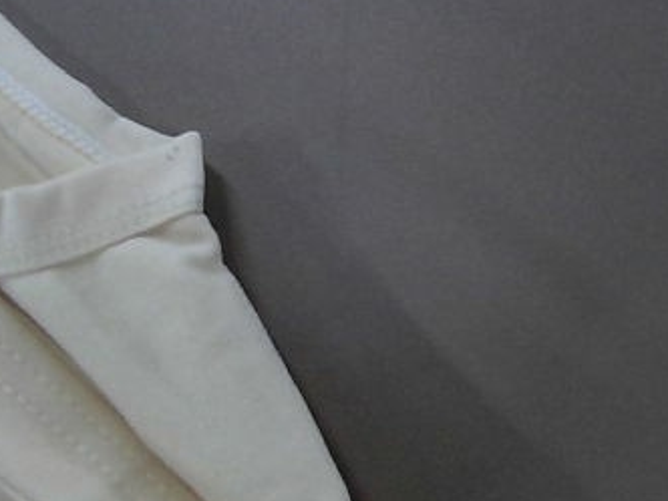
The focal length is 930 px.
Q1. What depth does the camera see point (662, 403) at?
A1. About 190 millimeters.

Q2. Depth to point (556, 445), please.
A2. About 193 millimeters.

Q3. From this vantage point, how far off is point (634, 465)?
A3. About 190 millimeters.

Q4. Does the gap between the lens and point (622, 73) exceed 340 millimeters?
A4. No.

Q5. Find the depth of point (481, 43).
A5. About 205 millimeters.

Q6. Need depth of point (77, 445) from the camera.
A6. About 201 millimeters.

